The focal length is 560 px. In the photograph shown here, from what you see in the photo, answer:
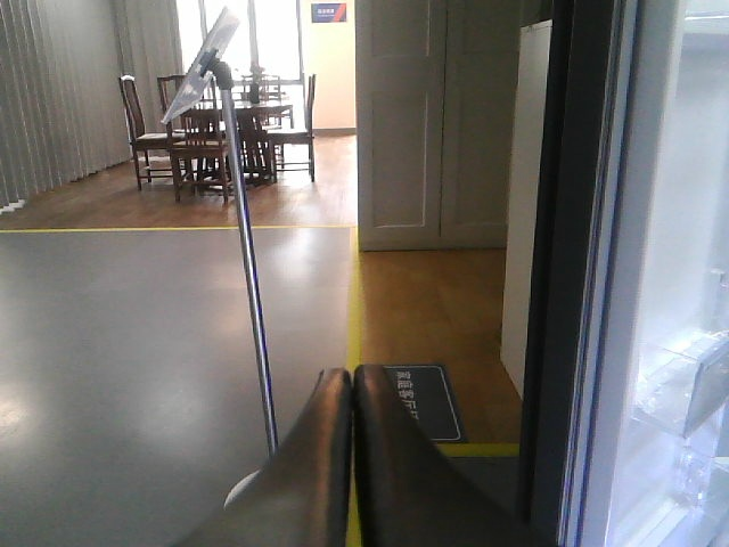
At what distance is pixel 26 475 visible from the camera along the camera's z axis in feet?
5.179

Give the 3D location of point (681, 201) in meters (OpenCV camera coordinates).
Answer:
(0.356, -0.052, 0.611)

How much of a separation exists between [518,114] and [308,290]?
4.683 ft

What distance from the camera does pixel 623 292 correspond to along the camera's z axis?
0.542 meters

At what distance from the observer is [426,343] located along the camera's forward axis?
226.7 centimetres

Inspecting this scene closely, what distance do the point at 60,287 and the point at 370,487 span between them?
10.963 feet

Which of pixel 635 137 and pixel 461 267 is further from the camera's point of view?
pixel 461 267

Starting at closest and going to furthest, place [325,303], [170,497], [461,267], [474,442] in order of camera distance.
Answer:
1. [170,497]
2. [474,442]
3. [325,303]
4. [461,267]

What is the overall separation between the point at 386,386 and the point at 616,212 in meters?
0.493

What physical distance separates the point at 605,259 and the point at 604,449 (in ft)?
0.668

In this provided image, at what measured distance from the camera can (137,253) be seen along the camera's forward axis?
11.651ft

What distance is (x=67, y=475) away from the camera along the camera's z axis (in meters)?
1.577

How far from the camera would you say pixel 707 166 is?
637 millimetres

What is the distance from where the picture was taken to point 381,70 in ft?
10.493

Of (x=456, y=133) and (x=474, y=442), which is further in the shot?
(x=456, y=133)

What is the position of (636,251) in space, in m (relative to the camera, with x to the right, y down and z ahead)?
(0.265, 0.002, 0.527)

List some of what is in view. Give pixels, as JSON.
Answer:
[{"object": "table", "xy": [262, 111]}]

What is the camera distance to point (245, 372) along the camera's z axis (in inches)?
82.25
